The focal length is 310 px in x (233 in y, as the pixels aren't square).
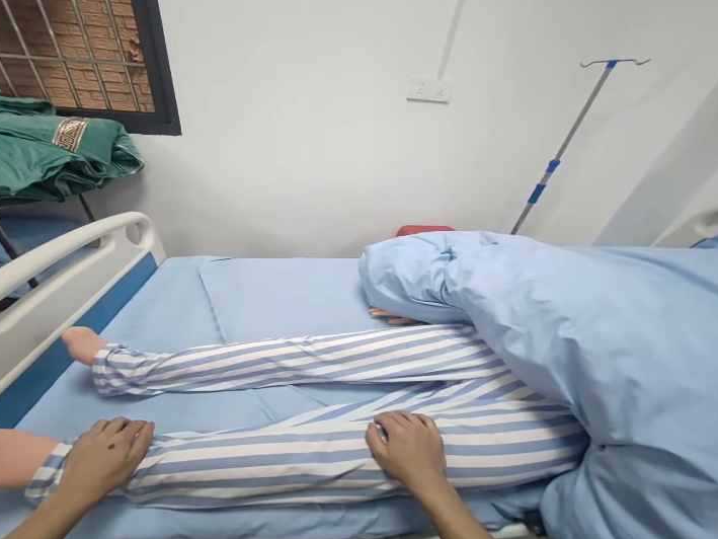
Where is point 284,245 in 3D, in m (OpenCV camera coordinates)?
(-0.341, -0.142, 1.396)

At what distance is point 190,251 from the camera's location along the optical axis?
146.8cm

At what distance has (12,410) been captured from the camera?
469 mm

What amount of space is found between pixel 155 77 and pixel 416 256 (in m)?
1.269

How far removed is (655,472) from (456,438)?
0.206 metres

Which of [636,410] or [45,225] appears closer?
[636,410]

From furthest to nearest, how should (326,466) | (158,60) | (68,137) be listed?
1. (158,60)
2. (68,137)
3. (326,466)

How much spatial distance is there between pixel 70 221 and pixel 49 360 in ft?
3.335

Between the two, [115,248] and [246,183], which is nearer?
[115,248]

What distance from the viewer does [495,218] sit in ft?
5.625

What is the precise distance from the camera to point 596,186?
1321mm

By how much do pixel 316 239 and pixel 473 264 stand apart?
877 millimetres

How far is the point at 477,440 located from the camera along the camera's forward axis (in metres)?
0.479

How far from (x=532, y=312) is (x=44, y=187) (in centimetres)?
136.6

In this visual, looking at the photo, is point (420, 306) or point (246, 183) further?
point (246, 183)

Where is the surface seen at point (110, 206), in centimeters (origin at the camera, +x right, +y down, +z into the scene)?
(-108.6, -36.2, 125.9)

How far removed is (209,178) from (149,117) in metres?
0.355

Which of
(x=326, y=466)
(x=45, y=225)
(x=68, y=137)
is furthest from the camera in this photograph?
(x=45, y=225)

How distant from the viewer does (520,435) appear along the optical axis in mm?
491

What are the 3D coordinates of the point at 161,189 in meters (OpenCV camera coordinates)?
(-0.870, -0.465, 1.291)

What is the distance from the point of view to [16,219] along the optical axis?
1.111 m

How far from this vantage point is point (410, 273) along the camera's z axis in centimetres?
72.4

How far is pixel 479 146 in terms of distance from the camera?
57.16 inches
